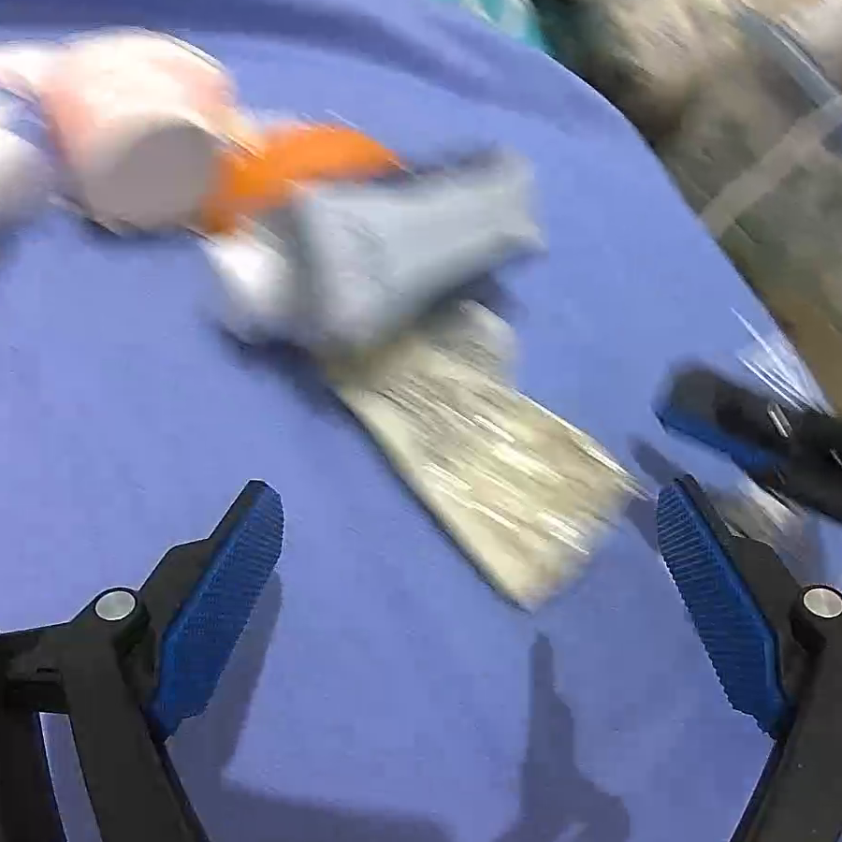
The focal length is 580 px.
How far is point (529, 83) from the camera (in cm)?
43.2
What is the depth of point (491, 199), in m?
0.20
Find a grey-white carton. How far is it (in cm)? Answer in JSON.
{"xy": [387, 249], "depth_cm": 16.0}
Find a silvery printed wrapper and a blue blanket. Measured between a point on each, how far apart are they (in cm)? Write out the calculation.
Silvery printed wrapper: at (490, 455), depth ~ 18.7 cm
Blue blanket: at (50, 464), depth ~ 12.3 cm
Difference across the image ~ 12.0 cm
Depth difference = 18.7 - 12.3 = 6.4 cm
Straight-line distance = sqrt(difference across the image**2 + depth difference**2) = sqrt(12.0**2 + 6.4**2) = 13.6 cm
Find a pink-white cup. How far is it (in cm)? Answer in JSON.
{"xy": [135, 146], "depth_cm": 15.6}
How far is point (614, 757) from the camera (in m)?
0.15
